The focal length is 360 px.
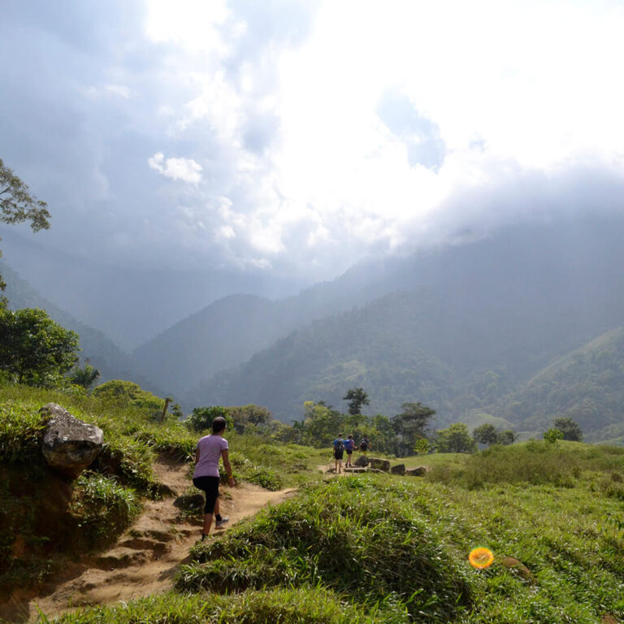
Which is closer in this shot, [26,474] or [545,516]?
[26,474]

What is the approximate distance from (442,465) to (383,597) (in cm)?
1835

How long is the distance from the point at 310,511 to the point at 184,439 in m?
5.33

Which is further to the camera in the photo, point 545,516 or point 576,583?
point 545,516

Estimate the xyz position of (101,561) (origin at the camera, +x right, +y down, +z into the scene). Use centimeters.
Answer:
(-321, 381, 545)

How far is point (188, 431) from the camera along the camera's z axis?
12609 millimetres

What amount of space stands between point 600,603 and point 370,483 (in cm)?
428

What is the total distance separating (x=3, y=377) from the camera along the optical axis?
45.9 ft

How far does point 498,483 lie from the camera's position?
48.2 feet

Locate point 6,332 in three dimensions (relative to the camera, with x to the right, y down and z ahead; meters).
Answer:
(-20.89, 1.41, 24.31)

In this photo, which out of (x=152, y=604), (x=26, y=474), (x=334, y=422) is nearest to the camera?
(x=152, y=604)

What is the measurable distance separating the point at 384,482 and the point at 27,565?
6.81 meters

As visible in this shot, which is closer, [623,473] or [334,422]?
[623,473]

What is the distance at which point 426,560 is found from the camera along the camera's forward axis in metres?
5.22

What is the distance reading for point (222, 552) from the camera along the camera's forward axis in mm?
5113

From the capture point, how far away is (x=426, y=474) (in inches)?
695

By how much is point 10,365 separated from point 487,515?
29.3m

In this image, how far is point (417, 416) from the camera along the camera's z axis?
7944 cm

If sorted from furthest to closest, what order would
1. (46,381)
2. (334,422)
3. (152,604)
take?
1. (334,422)
2. (46,381)
3. (152,604)

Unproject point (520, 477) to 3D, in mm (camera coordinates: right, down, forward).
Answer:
(8962, 7110, 15312)

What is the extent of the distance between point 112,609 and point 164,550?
2244mm

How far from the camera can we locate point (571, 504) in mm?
11570

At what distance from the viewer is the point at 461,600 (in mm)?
5098
